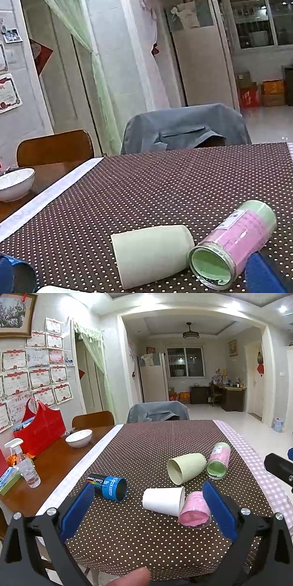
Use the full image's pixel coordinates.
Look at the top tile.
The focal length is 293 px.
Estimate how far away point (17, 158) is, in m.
1.359
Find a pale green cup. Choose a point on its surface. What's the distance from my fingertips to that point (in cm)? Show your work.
Where the fingertips would meet: at (131, 254), depth ~ 12.9 cm
Pale green cup: at (151, 254), depth ~ 35.8 cm
Ahead = object depth - fingertip depth = 35.8 - 12.9 = 22.9 cm
Right of the fingertips ~ 2.7 cm
Down from the fingertips ~ 6.5 cm
Straight-line distance = sqrt(ahead**2 + right**2 + down**2) = sqrt(22.9**2 + 2.7**2 + 6.5**2) = 24.0 cm
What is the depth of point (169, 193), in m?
0.635
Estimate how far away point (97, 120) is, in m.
2.664
